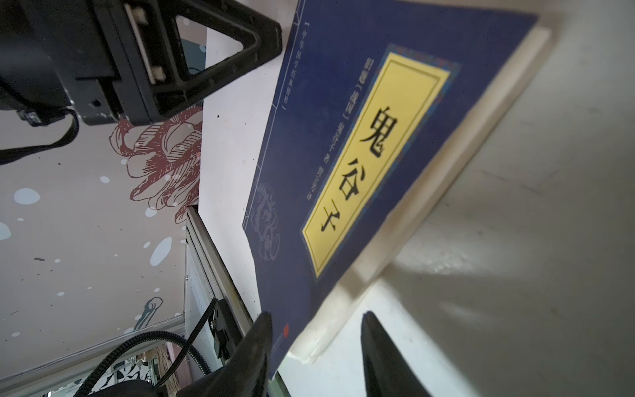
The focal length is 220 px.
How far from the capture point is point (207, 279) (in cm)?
36.6

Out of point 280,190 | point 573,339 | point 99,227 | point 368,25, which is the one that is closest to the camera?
point 573,339

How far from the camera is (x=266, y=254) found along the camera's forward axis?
180mm

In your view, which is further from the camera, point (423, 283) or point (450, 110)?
point (423, 283)

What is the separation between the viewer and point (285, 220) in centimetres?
15.2

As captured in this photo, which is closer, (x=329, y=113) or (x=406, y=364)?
(x=406, y=364)

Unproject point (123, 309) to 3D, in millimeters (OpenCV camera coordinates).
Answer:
(-399, 220, 458)

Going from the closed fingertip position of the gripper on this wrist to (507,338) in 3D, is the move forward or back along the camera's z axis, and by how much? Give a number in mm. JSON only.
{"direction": "back", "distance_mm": 18}

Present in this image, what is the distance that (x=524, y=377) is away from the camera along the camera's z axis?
0.242 ft

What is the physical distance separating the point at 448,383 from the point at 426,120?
10.0 cm

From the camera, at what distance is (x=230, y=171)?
261 millimetres

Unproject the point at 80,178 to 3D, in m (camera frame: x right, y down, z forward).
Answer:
(-0.352, -0.023, 0.332)

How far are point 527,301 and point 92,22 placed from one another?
7.38 inches

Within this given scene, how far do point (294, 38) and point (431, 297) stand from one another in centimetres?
15.4

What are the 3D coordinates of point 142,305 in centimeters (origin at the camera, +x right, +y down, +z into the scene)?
(-37.6, 22.4, 48.0)

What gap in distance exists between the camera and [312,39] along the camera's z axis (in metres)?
0.125

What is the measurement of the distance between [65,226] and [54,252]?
0.047 m

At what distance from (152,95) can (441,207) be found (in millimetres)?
138

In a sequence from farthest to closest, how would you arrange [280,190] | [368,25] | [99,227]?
[99,227]
[280,190]
[368,25]

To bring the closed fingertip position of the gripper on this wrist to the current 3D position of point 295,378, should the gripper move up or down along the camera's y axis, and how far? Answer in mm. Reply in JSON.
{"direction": "down", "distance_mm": 92}

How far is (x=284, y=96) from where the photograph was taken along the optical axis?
5.96 inches

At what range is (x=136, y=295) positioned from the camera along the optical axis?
0.462 metres

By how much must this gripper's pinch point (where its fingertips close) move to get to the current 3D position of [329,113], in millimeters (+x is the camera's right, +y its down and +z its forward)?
(8, -89, 19)

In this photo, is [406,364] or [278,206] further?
[278,206]

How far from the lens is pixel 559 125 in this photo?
0.063m

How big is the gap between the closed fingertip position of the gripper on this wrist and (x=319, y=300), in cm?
2.3

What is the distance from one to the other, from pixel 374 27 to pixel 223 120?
223 millimetres
